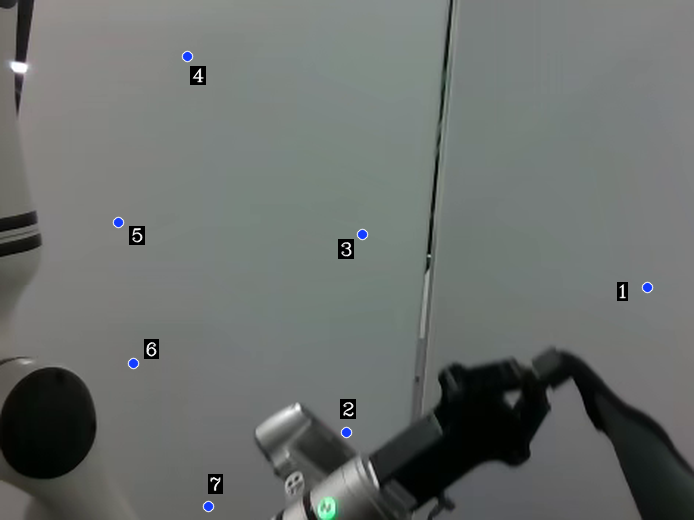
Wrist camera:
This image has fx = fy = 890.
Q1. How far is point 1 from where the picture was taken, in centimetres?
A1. 79.4 centimeters

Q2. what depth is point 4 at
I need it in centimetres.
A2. 78.9 centimeters

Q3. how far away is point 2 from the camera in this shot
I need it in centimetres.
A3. 76.3 centimeters

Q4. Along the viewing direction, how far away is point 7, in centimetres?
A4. 75.1 centimeters

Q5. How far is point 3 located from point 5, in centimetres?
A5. 20.8 centimeters

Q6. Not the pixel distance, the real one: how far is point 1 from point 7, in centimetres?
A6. 42.7 centimeters

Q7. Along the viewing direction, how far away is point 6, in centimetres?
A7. 76.0 centimeters

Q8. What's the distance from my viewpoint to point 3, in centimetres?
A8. 78.3 centimeters

